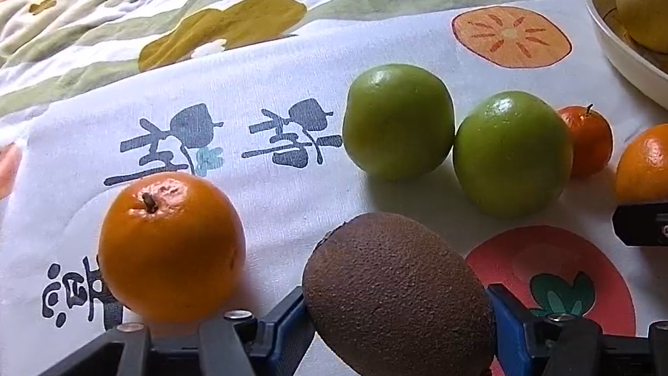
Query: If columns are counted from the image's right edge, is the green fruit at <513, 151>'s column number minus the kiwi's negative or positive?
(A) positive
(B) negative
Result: (B)
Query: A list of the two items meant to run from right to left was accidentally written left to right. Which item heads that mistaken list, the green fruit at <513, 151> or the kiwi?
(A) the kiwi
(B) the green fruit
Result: (A)
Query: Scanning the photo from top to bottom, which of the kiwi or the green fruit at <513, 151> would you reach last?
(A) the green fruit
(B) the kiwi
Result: (B)
